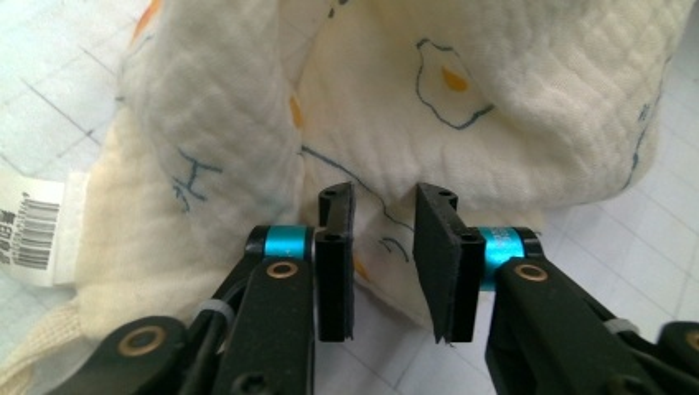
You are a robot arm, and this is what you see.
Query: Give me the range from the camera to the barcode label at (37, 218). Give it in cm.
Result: Depth: 9.9 cm.
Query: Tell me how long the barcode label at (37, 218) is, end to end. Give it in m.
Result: Around 0.018 m, longest side.
